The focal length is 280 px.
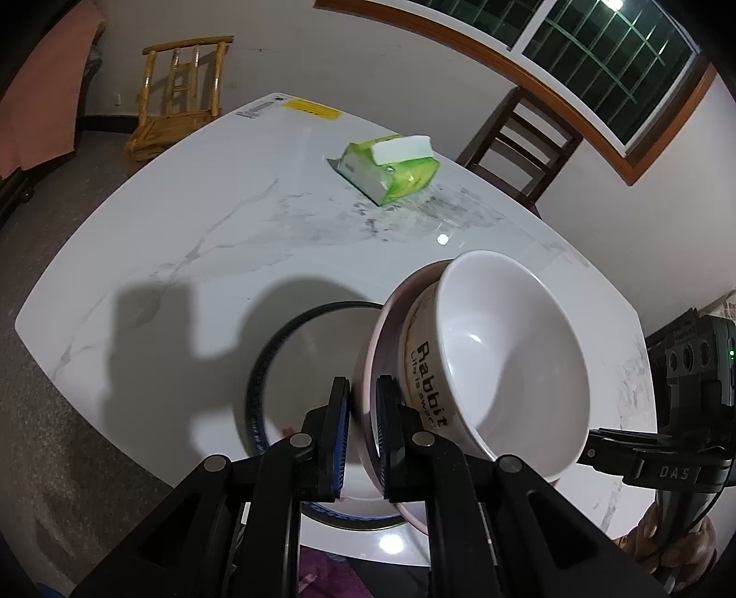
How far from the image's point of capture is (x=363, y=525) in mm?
167

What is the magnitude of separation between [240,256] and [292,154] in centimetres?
22.5

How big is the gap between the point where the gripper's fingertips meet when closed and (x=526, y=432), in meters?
0.098

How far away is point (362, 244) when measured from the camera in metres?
0.338

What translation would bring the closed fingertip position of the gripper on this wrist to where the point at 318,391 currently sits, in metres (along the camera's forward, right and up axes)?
(0.087, -0.038, -0.028)

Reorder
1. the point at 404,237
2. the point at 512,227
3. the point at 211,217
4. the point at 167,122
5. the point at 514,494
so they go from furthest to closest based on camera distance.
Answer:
the point at 167,122 > the point at 512,227 > the point at 404,237 > the point at 211,217 > the point at 514,494

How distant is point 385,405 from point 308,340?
137 mm

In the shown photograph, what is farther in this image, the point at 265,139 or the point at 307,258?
the point at 265,139

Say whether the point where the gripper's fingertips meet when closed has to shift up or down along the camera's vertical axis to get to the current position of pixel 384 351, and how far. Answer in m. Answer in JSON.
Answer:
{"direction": "up", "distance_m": 0.018}

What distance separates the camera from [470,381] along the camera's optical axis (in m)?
0.151

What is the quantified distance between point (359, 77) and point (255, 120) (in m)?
0.699

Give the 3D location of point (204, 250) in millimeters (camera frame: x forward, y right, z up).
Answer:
(266, -175, 68)

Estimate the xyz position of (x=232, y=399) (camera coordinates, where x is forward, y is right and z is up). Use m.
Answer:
(0.210, -0.112, -0.072)

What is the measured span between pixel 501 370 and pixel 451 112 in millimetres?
1102

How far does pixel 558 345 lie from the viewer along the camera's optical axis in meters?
0.143

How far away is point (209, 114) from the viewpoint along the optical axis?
84.1 centimetres

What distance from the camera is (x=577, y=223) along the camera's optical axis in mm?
1046

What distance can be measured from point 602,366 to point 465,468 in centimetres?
56.5

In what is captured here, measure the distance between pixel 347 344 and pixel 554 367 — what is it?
0.524ft

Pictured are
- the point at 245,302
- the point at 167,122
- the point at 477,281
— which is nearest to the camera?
the point at 477,281

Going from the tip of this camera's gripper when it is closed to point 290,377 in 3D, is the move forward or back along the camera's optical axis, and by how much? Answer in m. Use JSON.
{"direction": "forward", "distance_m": 0.073}

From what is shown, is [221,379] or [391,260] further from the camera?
[391,260]

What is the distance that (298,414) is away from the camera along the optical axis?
0.657 ft

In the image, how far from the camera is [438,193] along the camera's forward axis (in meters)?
0.459

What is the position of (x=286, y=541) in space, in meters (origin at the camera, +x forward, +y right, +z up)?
(0.043, -0.017, -0.047)

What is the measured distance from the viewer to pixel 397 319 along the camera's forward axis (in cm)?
12.5

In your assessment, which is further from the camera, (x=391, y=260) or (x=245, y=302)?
(x=391, y=260)
